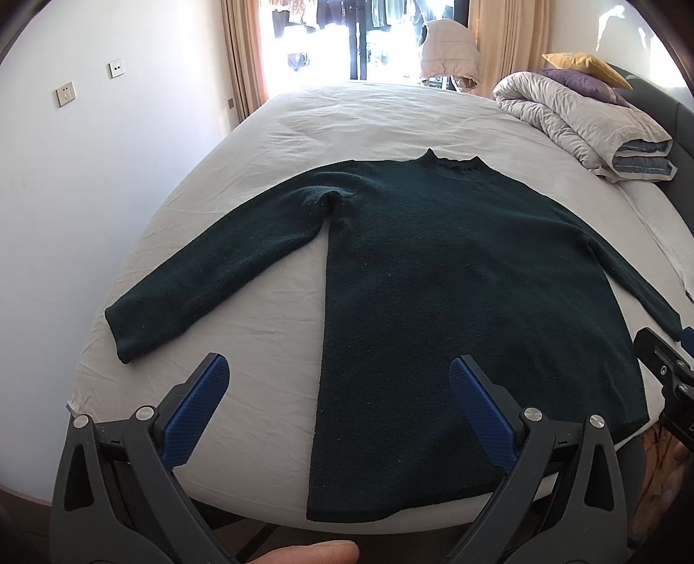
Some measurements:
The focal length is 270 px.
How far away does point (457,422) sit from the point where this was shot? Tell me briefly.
Roughly 23.3 cm.
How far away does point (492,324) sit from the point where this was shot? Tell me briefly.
Roughly 31.3 cm.
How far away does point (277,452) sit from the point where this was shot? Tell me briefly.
Roughly 23.1 cm.
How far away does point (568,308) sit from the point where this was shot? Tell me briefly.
Roughly 31.5 cm.
